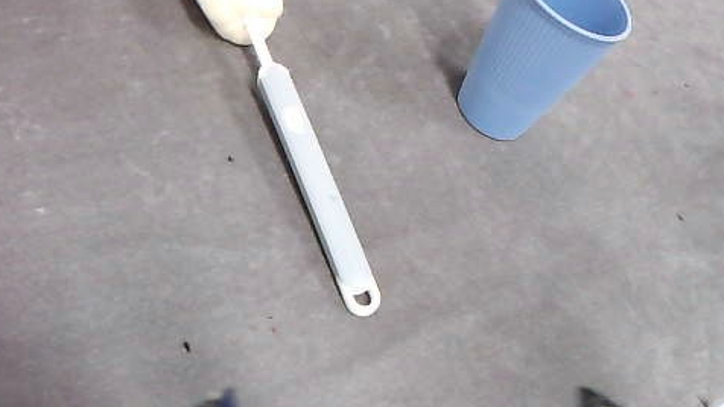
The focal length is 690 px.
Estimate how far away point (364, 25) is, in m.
0.508
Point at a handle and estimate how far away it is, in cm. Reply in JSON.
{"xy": [330, 219], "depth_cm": 37.9}
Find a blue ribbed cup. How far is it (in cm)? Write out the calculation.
Pixel: (562, 31)
Edge pixels: (487, 26), (586, 71)
Apparent size = √((586 - 487)² + (71 - 26)²) = 109 px
Real size ≈ 7.2 cm
Distance from the camera = focal length × real size / apparent size = 690 × 7.2 / 109 = 45.6 cm
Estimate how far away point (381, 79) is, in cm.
48.4
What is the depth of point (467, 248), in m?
0.430
